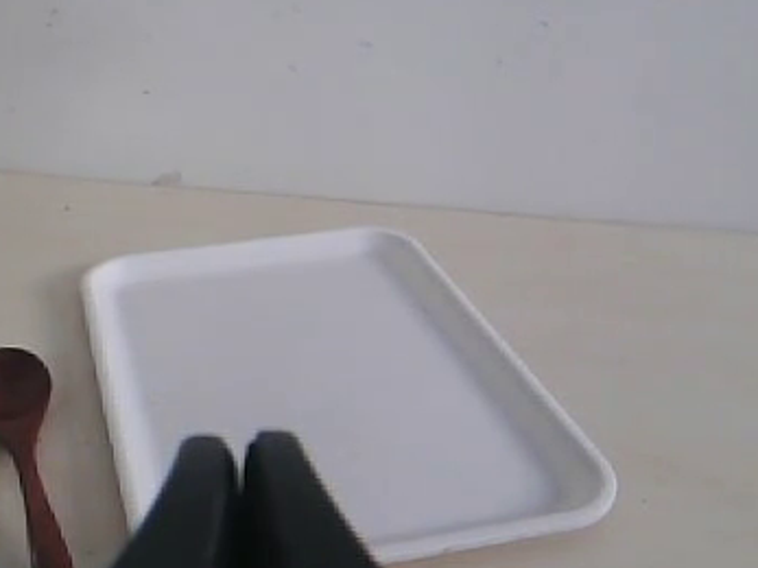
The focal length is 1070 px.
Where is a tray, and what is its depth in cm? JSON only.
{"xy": [335, 335], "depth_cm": 56.4}
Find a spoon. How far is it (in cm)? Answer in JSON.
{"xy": [5, 383], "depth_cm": 50.4}
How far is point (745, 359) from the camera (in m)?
0.545
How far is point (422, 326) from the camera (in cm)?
57.3
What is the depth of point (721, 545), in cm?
42.5
